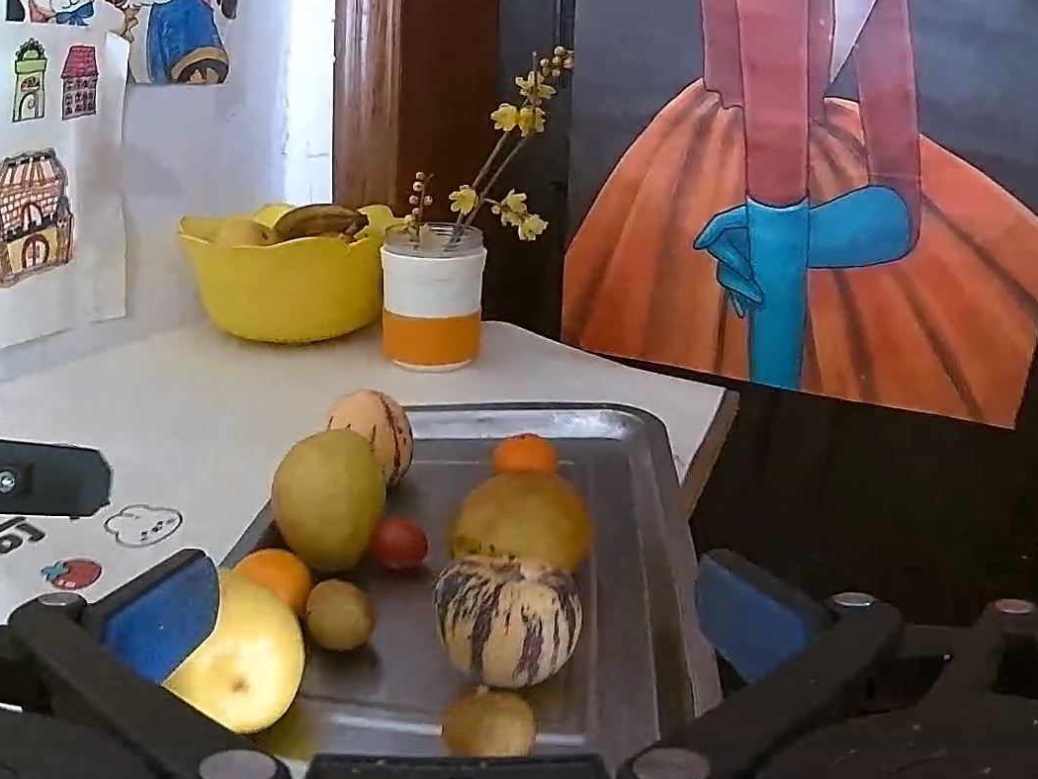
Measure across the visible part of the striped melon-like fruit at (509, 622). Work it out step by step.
True span ≈ 4.8 cm
Edges: (438, 622), (581, 622)
Span in the image = 581 - 438 = 143 px
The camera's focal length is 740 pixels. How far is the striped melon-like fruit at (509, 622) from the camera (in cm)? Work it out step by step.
Depth = focal length * true span / span in the image = 740 * 4.8 / 143 = 24.8 cm
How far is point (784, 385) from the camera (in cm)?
80.3
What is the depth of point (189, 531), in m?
0.347
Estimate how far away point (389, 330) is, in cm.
58.1
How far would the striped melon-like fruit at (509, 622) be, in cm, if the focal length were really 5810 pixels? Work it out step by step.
Depth = focal length * true span / span in the image = 5810 * 4.8 / 143 = 195.0 cm
